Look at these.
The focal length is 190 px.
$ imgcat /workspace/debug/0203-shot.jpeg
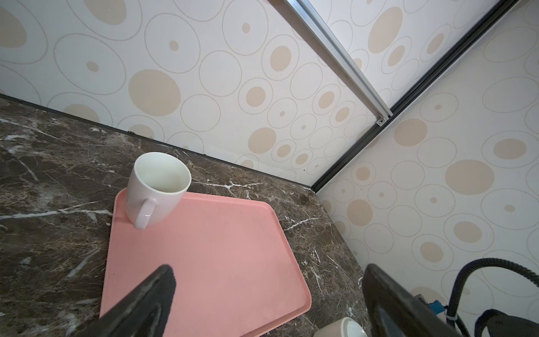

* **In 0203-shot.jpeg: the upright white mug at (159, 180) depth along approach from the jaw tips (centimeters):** 22.8
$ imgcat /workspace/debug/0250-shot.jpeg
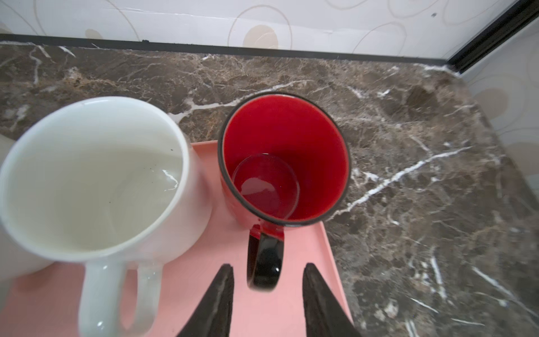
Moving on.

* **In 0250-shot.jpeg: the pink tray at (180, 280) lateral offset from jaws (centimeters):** 7.0 to the left
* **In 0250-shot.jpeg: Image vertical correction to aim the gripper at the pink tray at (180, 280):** down
